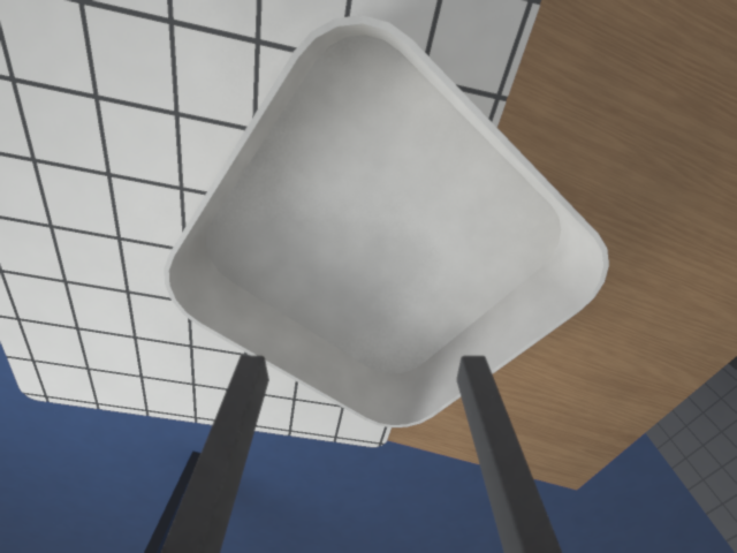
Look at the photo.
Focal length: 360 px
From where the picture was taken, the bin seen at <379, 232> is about 23.2 cm away.
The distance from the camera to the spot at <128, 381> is 30.8 cm.
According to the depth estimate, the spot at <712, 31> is 18.0 cm from the camera.
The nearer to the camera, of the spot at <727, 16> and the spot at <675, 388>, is the spot at <727, 16>.
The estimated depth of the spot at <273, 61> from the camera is 18.9 cm.
